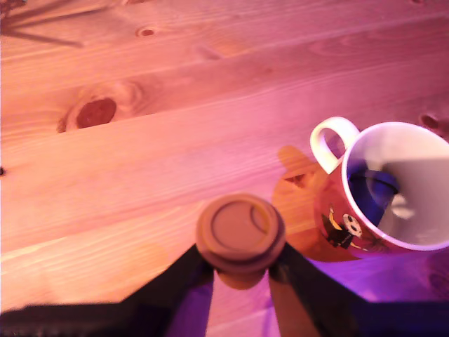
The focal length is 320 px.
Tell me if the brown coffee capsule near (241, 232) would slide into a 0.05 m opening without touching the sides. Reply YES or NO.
YES.
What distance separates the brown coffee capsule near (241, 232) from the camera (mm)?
104 mm.
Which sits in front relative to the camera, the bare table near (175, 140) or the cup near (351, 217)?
The cup.
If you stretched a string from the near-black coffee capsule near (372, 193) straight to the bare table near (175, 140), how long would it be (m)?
0.167 m.
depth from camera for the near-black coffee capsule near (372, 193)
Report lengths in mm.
236 mm.
